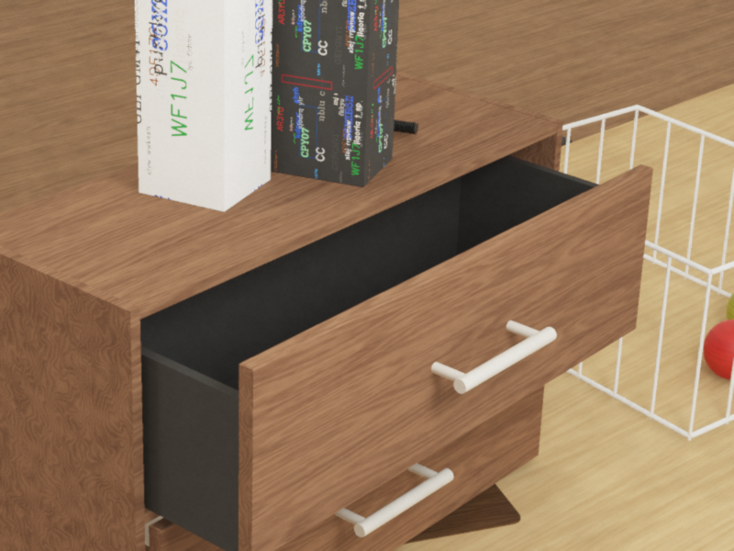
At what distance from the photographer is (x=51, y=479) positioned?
127.8cm

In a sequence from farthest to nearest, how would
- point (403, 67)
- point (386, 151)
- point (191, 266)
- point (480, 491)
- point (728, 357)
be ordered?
point (403, 67) > point (728, 357) > point (480, 491) > point (386, 151) > point (191, 266)

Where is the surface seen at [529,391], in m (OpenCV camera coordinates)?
(0.126, 0.090, 1.400)

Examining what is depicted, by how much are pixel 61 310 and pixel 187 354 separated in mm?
164

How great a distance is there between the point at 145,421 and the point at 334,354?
13.8cm

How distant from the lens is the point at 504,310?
1.333 meters

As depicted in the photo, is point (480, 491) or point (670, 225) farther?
point (670, 225)

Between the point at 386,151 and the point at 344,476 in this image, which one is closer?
the point at 344,476

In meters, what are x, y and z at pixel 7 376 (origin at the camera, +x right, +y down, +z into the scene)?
(-0.253, 0.071, 1.274)

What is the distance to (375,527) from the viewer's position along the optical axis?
1380mm

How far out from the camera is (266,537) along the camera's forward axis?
118.5 cm

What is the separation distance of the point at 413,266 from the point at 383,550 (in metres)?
0.247

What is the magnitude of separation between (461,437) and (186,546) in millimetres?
326

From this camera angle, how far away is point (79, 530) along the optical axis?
1276mm

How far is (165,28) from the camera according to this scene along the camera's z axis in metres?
1.272

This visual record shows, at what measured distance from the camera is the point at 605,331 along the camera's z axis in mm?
1468

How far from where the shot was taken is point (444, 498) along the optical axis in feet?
4.980

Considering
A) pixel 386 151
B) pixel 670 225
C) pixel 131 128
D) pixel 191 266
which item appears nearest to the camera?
pixel 191 266

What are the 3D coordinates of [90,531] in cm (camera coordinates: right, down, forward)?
(-19.4, 17.9, 126.7)

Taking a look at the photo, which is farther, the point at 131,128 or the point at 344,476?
the point at 131,128

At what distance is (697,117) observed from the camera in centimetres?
247.2

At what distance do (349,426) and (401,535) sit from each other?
0.287 metres

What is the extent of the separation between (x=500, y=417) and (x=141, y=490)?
0.422 metres
